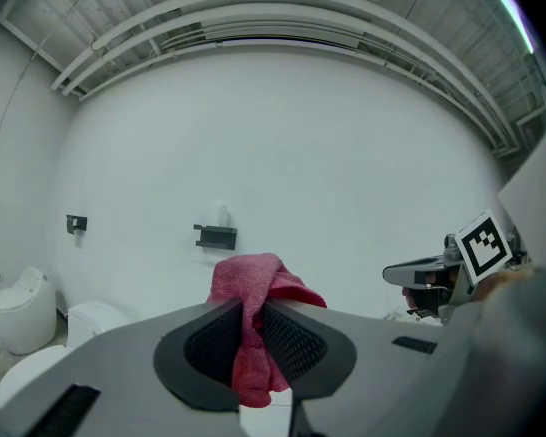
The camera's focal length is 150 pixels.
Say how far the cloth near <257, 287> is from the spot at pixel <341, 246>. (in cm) They're about 64.8 cm apart.
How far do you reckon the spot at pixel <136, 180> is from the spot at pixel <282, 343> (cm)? Around 99.6 cm, point to point.
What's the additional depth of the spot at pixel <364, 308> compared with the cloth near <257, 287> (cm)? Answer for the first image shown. The gap is 52.9 cm.
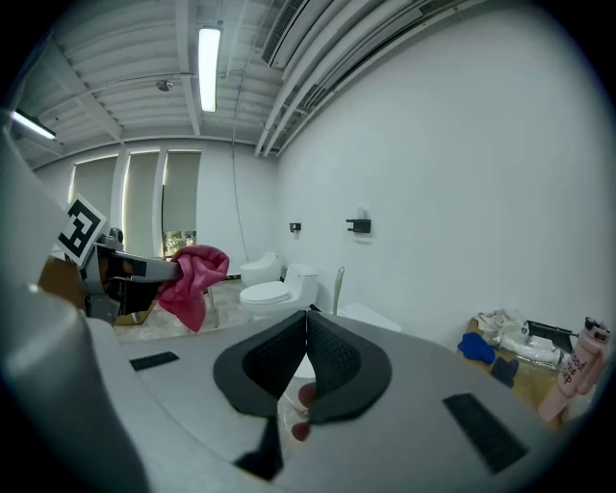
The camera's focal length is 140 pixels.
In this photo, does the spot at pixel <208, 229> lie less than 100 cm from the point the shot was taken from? No.
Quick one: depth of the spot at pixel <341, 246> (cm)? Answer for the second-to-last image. The spot at pixel <341, 246> sits about 66.3 cm away.
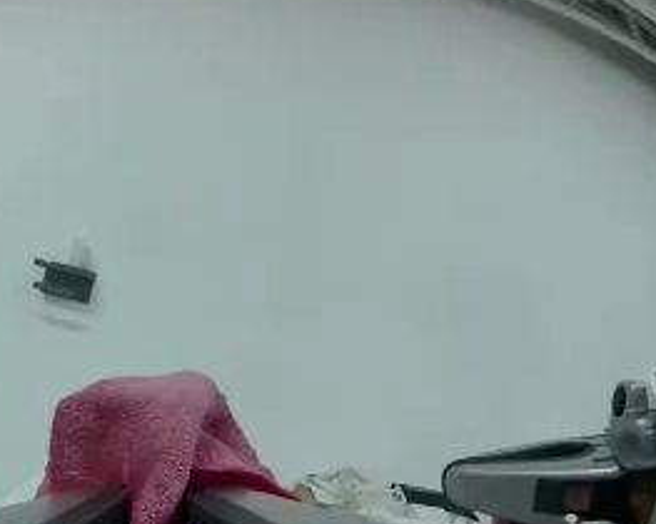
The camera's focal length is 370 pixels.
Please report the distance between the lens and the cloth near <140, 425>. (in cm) Close to 9.7 cm.
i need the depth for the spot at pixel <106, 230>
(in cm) It's about 96.7 cm away.
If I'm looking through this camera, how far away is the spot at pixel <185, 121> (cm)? 109.0 cm from the camera.
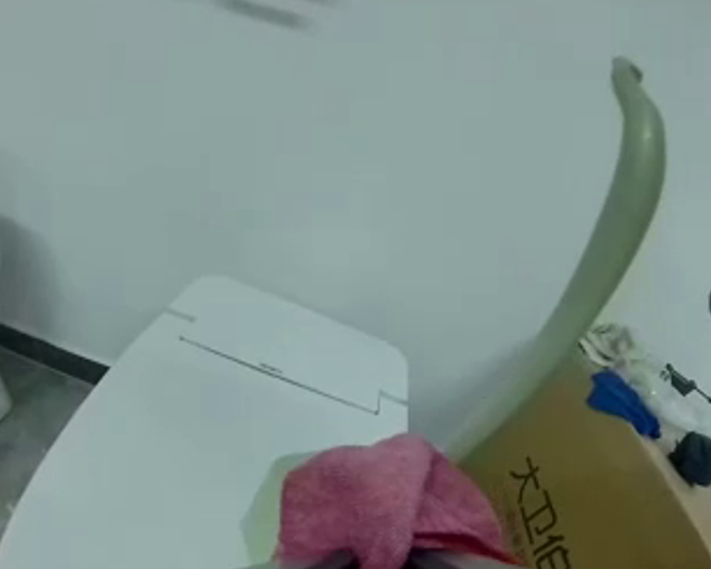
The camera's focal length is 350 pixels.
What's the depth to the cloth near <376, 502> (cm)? I'd say 9.5 cm.
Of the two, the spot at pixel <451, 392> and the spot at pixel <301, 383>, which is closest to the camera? the spot at pixel <301, 383>
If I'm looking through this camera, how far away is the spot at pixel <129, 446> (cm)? It's roughly 30.4 cm from the lens.
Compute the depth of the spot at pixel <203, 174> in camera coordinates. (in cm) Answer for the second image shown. Roughly 218.3 cm.
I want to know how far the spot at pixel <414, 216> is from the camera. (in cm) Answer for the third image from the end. Estimated at 71.9 cm.
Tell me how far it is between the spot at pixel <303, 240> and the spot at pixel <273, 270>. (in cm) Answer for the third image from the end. Just about 71.4 cm.
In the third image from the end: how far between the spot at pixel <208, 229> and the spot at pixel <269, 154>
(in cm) I get 194.1 cm.
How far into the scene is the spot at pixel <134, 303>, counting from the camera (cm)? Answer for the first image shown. About 55.6 cm.
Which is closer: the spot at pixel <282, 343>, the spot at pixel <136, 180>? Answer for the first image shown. Pretty sure it's the spot at pixel <282, 343>.
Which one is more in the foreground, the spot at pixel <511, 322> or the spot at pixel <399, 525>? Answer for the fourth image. The spot at pixel <399, 525> is the nearer one.
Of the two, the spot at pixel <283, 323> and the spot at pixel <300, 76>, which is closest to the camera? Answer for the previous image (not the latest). The spot at pixel <283, 323> is closer.
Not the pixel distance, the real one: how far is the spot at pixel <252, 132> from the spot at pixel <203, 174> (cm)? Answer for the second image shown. It's about 121.4 cm.
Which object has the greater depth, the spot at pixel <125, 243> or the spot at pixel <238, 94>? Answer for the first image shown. The spot at pixel <238, 94> lies farther out.
